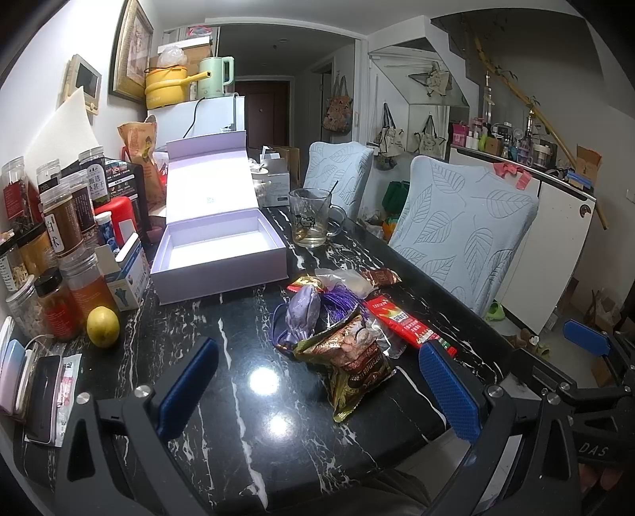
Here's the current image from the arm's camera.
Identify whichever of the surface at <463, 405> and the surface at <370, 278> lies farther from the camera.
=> I think the surface at <370, 278>.
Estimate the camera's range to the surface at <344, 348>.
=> Estimated at 20.4 cm.
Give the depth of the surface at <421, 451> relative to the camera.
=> Close to 17.6 cm.
